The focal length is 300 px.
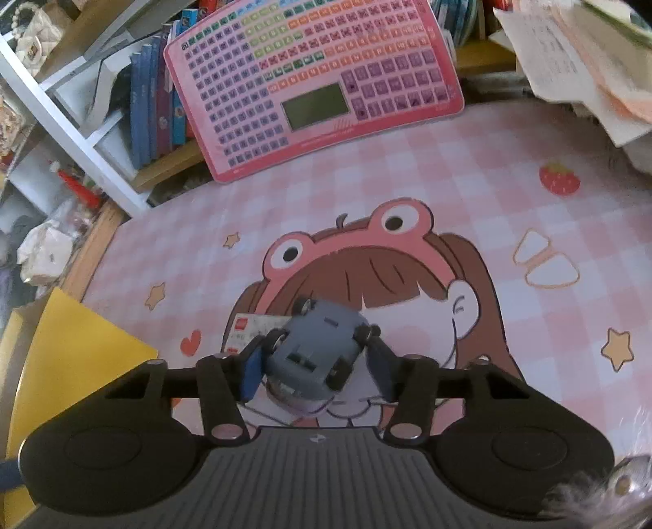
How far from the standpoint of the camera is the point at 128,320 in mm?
308

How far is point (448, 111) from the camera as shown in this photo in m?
0.264

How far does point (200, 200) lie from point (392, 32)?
315mm

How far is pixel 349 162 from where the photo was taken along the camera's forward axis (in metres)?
0.289

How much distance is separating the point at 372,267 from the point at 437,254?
0.153 ft

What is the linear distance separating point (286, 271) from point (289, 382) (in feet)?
0.417

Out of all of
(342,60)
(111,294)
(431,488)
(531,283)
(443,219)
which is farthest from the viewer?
(111,294)

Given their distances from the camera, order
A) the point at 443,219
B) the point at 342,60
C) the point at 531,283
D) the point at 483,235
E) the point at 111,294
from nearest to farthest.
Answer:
1. the point at 531,283
2. the point at 483,235
3. the point at 443,219
4. the point at 342,60
5. the point at 111,294

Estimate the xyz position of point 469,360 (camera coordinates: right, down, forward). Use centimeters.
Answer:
(8.4, 4.9, 14.7)

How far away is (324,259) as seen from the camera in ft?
0.761

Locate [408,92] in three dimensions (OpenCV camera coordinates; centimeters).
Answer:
(9.6, -18.4, 26.5)

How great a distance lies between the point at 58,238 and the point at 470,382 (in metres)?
0.621

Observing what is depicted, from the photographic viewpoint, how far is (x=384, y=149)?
0.279 m

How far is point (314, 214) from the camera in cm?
26.6

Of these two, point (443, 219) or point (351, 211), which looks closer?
point (443, 219)

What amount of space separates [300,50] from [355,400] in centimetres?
32.8

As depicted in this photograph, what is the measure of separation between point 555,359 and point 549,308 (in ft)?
0.102

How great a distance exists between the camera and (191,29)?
26.2 cm

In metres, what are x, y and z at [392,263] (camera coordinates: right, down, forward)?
(0.052, -0.006, 0.204)

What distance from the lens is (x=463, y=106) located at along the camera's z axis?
256 mm

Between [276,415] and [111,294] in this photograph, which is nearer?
[276,415]

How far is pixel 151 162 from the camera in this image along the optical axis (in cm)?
48.4

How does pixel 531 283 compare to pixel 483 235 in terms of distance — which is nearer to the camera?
pixel 531 283
